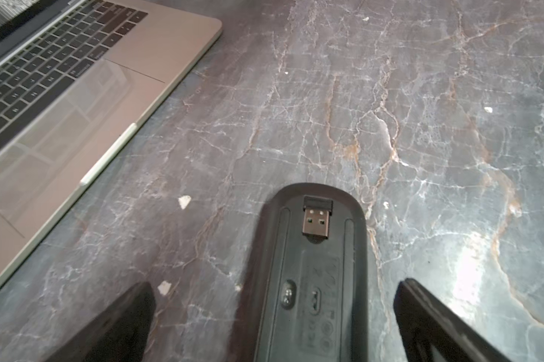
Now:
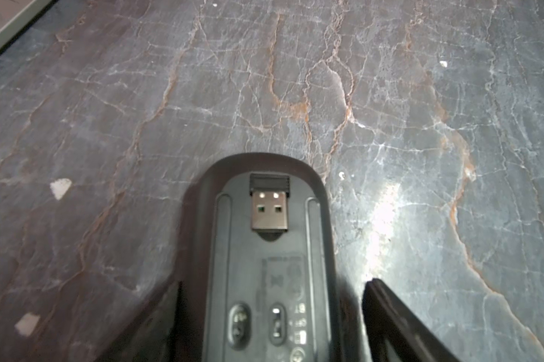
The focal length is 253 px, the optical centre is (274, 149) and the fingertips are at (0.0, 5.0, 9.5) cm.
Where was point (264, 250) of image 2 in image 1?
[310, 249]
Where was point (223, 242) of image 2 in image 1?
[281, 239]
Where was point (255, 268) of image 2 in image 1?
[303, 260]
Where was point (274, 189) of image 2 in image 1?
[321, 208]
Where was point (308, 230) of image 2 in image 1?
[344, 240]
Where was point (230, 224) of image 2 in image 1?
[287, 228]
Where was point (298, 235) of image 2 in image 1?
[337, 243]
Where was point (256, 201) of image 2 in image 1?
[307, 215]
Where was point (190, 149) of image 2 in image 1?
[267, 179]
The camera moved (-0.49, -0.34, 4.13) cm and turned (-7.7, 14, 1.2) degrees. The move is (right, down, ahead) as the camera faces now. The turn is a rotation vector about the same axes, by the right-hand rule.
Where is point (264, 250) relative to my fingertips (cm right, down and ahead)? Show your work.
Same point in image 1: (310, 249)
Lens distortion: small
Corrected for the turn = (310, 249) rotated by (7.7, -14, -1.2) degrees = (249, 211)
Shift in y = 211 - 250 = -39 px
Pixels from centre = 211 - 149 = 62 px
Depth = (focal length × move down - pixels from centre × move ahead) / shift = (253 × (-0.34) - 62 × 4.13) / (-39) = (-86.02 - 256.06) / (-39) = -342.08 / (-39) = 8.8 cm
Right of the camera ≈ -0.4 cm
Down from the camera ≈ 3.3 cm
Offset = (right, down, depth) - fingertips = (-0.4, 3.3, 8.8) - (0.0, 5.0, 9.5) = (-0.4, -1.7, -0.7) cm
Between the fingers? no
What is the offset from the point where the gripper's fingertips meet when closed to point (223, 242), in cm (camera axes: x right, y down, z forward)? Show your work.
Same point in image 1: (281, 239)
Lens distortion: small
Corrected for the turn = (281, 239) rotated by (7.7, -14, -1.2) degrees = (221, 204)
Shift in y = 204 - 242 = -38 px
Pixels from centre = 204 - 149 = 55 px
Depth = (focal length × move down - pixels from centre × move ahead) / shift = (253 × (-0.34) - 55 × 4.13) / (-38) = (-86.02 - 227.15) / (-38) = -313.17 / (-38) = 8.2 cm
Right of the camera = (x - centre x) × depth / focal length = (223 - 274) × 8.2 / 253 = -1.7 cm
Down from the camera = (y - centre y) × depth / focal length = (242 - 149) × 8.2 / 253 = 3.0 cm
Offset = (right, down, depth) - fingertips = (-1.7, 3.0, 8.2) - (0.0, 5.0, 9.5) = (-1.7, -2.0, -1.3) cm
Between the fingers? no
